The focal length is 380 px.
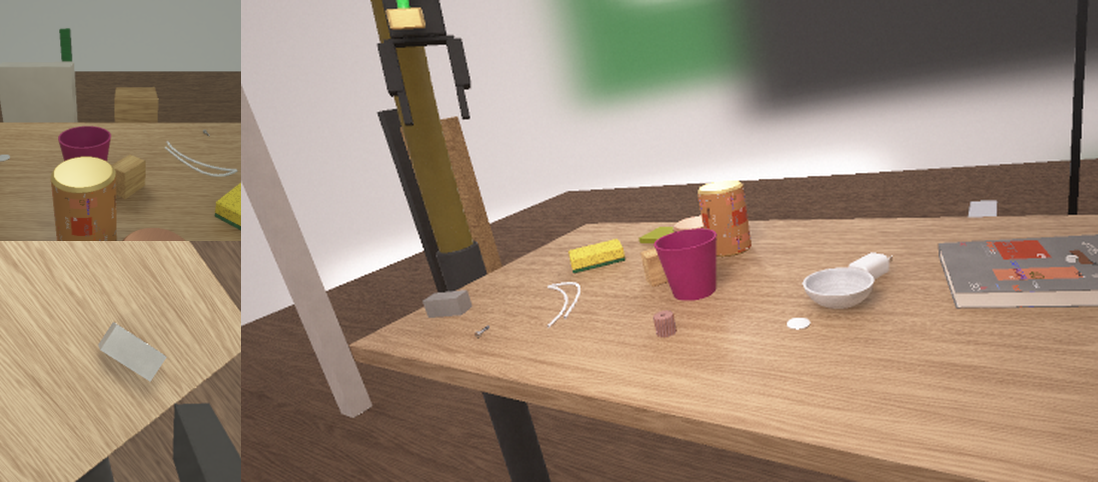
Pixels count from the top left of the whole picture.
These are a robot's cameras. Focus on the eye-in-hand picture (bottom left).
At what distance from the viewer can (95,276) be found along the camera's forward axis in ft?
1.290

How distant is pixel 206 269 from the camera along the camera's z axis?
0.408m

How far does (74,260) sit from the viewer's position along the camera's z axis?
15.21 inches

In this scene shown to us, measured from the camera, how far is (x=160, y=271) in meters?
0.402

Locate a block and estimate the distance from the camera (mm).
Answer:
(131, 351), 386 mm
